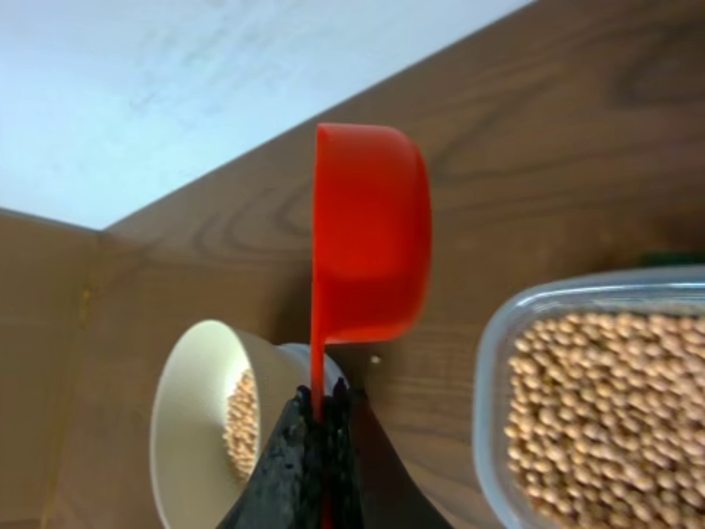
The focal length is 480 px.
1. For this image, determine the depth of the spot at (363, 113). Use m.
0.450 meters
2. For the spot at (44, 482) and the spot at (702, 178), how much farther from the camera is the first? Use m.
0.657 meters
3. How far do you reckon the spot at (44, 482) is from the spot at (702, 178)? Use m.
1.141 meters
